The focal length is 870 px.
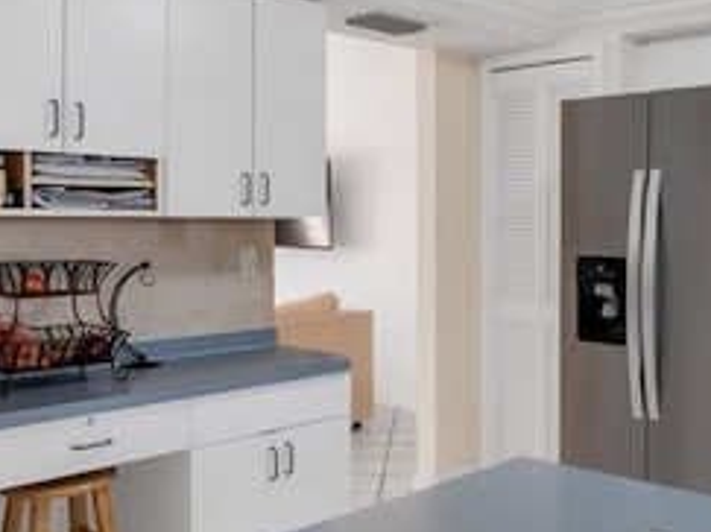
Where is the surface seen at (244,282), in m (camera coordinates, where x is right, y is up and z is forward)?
(-0.41, -0.06, 3.57)

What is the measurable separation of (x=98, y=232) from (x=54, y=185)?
383 mm

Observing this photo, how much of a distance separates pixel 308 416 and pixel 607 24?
2.15m

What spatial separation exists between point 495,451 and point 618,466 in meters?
1.07

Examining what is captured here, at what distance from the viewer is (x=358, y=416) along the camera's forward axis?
582 centimetres

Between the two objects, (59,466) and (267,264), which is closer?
(59,466)

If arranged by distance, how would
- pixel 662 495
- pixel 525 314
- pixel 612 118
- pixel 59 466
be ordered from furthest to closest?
pixel 525 314
pixel 612 118
pixel 59 466
pixel 662 495

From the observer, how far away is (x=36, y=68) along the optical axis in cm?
274

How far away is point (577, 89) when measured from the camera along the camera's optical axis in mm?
3916

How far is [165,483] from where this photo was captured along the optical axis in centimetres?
294

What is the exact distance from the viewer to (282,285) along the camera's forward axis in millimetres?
7827

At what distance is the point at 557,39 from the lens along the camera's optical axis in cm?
397

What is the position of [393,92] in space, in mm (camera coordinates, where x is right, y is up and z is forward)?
(312, 1294, 6425)

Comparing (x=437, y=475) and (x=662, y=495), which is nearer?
(x=662, y=495)

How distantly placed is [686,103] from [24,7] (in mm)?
2183

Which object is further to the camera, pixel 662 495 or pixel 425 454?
pixel 425 454

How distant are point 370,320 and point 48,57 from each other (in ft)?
11.1

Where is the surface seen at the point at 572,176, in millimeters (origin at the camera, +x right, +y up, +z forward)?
(891, 366, 3433)

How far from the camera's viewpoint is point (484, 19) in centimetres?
364

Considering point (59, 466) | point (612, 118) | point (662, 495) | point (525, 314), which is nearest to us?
point (662, 495)

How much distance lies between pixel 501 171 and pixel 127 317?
6.23 ft

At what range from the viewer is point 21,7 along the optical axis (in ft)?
8.88

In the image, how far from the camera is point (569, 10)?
387cm
